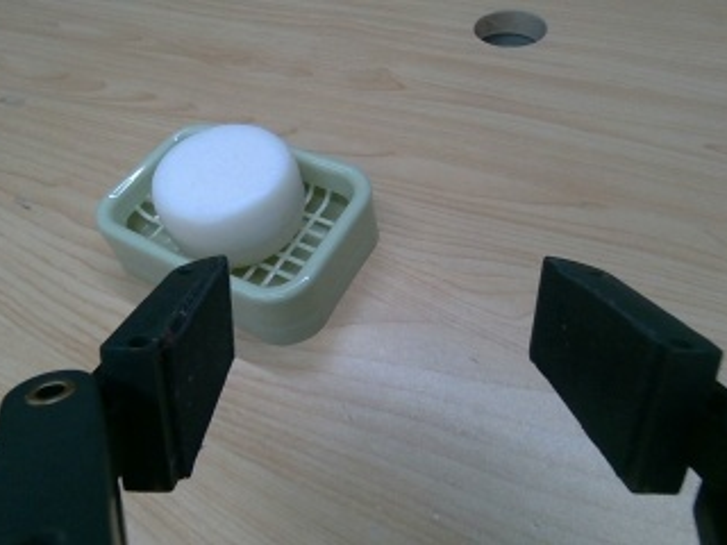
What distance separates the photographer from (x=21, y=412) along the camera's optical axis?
2.32 inches

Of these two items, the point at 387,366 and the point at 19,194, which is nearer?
the point at 387,366

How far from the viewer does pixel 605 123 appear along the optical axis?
0.286 meters

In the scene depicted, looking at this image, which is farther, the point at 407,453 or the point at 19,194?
the point at 19,194

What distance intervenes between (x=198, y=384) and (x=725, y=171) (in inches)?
11.21

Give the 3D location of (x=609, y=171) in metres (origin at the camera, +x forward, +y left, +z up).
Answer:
(0.263, -0.129, 0.053)

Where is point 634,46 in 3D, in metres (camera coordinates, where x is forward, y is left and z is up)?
(0.328, -0.177, 0.148)

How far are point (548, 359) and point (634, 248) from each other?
0.167 metres

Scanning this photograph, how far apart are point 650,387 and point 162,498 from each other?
0.175 metres

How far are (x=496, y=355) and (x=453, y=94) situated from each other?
18.2 centimetres

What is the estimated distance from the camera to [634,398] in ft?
0.240

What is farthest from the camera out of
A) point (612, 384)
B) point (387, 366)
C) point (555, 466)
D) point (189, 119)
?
point (189, 119)

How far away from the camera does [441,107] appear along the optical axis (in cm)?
30.6

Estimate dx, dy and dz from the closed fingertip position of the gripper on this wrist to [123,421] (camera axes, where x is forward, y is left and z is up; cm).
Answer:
(-4.6, 3.7, -1.4)

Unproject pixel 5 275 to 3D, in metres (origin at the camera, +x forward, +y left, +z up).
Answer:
(0.254, 0.191, -0.002)

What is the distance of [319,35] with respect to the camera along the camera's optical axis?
369mm

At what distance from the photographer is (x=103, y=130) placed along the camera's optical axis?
1.059 feet

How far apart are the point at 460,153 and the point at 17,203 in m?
0.265

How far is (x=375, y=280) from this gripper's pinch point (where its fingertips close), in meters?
0.121

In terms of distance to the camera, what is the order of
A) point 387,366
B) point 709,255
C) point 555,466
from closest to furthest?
point 555,466 → point 387,366 → point 709,255

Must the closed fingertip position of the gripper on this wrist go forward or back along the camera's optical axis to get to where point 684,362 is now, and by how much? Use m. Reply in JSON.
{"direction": "back", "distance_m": 0.045}

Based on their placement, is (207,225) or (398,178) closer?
(207,225)

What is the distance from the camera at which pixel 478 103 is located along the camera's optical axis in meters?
0.305

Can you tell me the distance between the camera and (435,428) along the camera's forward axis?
0.625 feet

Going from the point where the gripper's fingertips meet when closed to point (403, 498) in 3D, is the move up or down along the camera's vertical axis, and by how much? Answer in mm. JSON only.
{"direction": "down", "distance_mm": 74}

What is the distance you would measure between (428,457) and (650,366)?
0.128 metres

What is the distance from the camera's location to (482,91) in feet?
1.024
